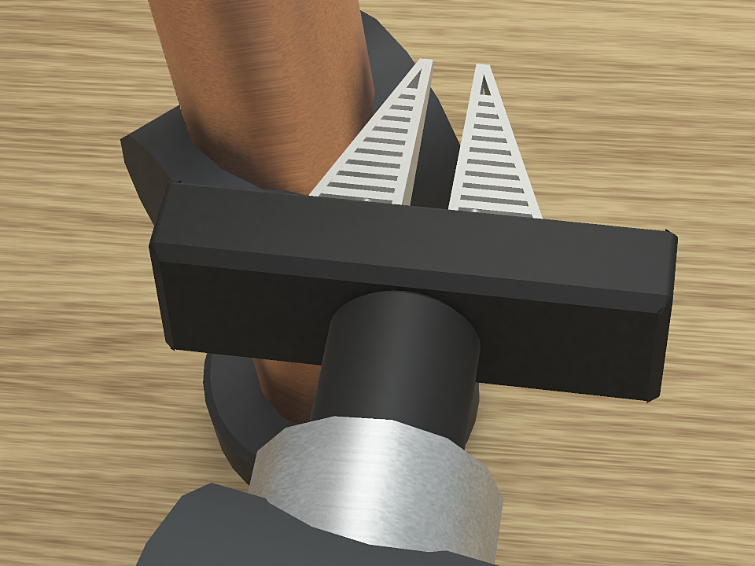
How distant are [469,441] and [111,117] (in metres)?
0.280

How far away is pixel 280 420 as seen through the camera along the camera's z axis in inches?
37.53

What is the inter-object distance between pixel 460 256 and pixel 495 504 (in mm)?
79

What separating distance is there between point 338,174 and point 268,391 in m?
0.290

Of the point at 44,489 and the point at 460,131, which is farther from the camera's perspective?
the point at 460,131

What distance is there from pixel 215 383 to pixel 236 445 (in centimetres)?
3.5

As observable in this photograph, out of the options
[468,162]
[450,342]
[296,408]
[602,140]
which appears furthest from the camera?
[602,140]

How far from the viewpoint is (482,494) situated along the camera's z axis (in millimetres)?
582

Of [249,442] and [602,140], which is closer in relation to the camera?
[249,442]

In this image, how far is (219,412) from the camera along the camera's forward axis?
3.146 feet

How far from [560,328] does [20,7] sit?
2.009 ft

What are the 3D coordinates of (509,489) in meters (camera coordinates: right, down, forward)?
(0.061, 0.096, 0.961)

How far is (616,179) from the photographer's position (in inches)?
41.43

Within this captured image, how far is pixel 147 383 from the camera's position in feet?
3.324

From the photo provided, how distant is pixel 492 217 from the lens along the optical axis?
635mm

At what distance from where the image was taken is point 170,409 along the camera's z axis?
100.3 cm

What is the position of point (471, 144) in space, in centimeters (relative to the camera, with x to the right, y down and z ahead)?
(3.1, -4.6, 68.0)

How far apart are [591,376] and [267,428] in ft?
1.084

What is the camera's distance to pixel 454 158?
0.820m

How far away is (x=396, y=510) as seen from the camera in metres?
0.561

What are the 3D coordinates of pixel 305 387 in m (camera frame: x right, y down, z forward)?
(-0.032, 0.046, 0.916)

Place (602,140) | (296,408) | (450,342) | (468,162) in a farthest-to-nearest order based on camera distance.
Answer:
1. (602,140)
2. (296,408)
3. (468,162)
4. (450,342)
